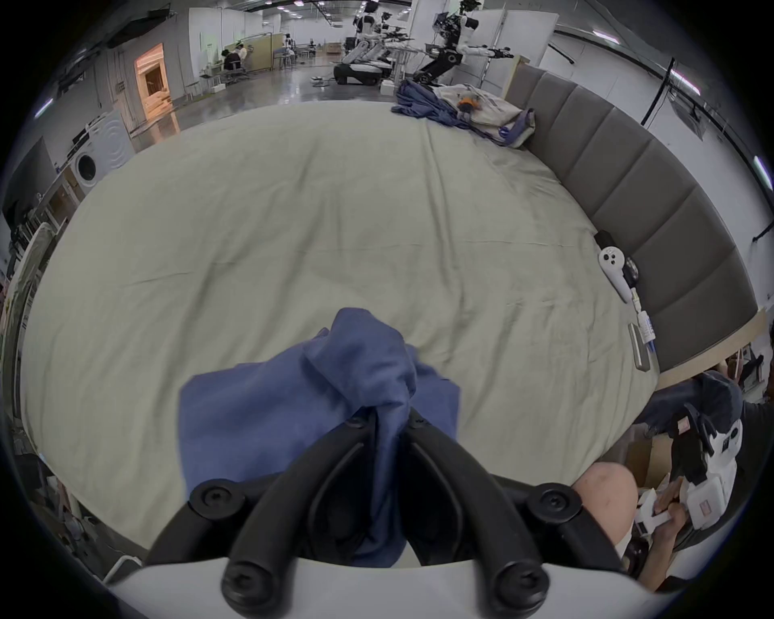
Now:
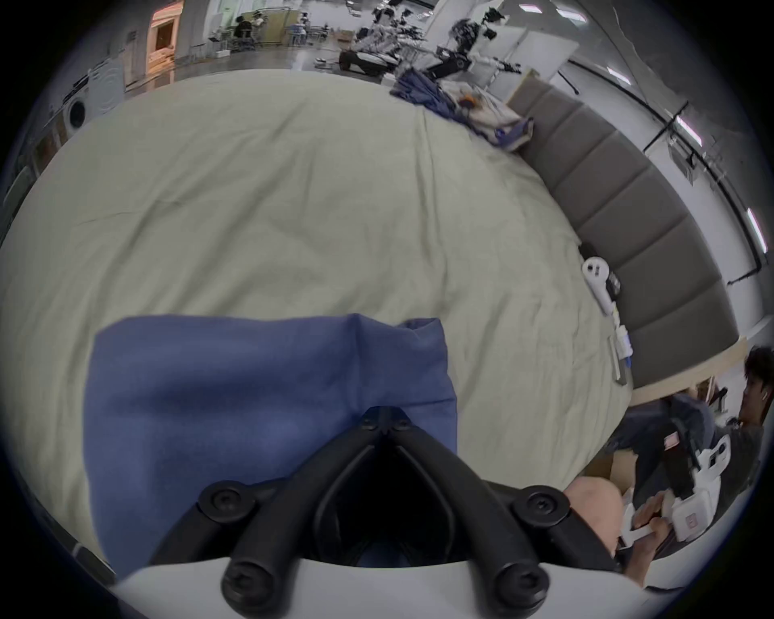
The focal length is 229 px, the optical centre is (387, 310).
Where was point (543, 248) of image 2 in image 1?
[555, 247]
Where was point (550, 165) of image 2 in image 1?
[558, 155]
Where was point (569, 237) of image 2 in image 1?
[583, 228]
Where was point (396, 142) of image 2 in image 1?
[406, 169]
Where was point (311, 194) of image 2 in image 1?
[343, 242]
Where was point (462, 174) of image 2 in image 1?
[472, 189]
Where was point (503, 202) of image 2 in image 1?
[513, 209]
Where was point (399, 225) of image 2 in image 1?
[420, 258]
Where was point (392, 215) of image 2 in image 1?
[413, 249]
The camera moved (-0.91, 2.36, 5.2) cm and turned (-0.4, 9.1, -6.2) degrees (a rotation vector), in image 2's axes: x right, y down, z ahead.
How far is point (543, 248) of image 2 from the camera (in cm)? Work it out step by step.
Match in image 1: (555, 247)
Lens distortion: too large to triangulate
Depth by eye ~ 33.7 cm
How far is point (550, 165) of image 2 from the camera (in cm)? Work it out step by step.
Match in image 1: (558, 155)
Lens distortion: too large to triangulate
Depth by eye ~ 52.2 cm
